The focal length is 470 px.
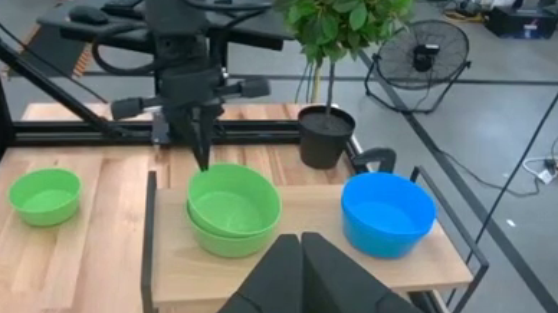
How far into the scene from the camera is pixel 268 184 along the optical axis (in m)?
0.608

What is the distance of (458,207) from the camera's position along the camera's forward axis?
2.244 metres

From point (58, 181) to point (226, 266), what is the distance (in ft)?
1.413

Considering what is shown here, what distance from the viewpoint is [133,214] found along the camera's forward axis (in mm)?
809

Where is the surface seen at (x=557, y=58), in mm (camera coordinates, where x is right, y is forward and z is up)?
(2296, 3977, 811)

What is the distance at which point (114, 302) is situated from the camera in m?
0.659

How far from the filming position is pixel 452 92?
3237 millimetres

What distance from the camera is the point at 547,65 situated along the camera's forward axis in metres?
3.809

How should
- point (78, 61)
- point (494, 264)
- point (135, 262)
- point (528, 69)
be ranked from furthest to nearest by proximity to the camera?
point (528, 69), point (78, 61), point (494, 264), point (135, 262)

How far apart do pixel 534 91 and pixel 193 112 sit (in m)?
3.452

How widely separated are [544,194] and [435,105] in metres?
0.887

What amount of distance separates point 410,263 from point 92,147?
2.223 feet

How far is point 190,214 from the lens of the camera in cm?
56.5

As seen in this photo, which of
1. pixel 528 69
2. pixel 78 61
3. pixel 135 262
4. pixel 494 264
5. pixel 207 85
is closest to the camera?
pixel 207 85

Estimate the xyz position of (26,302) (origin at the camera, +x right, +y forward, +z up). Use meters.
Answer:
(-0.361, 0.638, -0.209)

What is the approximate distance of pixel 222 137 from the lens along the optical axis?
1.017 m

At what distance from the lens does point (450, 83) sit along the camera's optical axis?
10.425ft

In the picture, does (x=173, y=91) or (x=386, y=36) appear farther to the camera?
(x=386, y=36)

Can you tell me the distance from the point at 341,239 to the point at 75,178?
19.12 inches

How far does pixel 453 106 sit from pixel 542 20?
1.874 meters

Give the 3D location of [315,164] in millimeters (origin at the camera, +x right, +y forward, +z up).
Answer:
(75, 977, -17)

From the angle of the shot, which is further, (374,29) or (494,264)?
(494,264)
